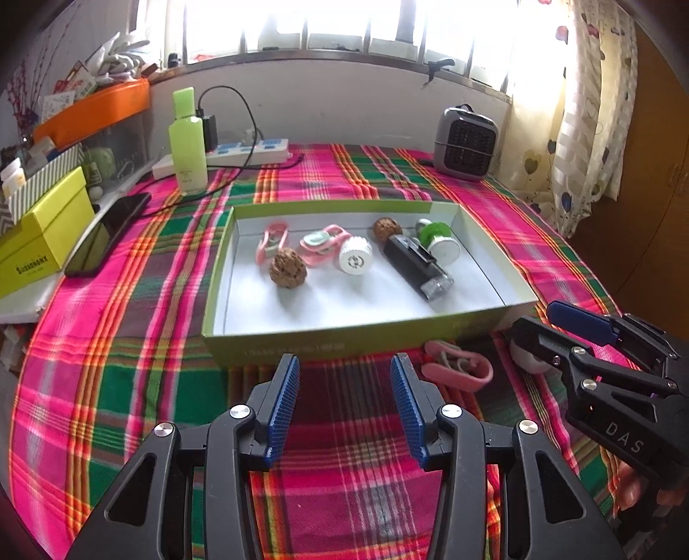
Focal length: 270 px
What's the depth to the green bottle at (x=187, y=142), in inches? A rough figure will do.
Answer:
10
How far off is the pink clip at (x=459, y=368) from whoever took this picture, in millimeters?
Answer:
155
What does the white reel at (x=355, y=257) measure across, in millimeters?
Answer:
27
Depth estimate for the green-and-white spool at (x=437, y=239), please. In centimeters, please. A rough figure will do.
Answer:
22
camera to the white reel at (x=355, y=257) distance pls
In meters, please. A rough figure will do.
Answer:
0.21
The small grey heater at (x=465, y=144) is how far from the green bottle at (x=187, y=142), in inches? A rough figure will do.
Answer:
17
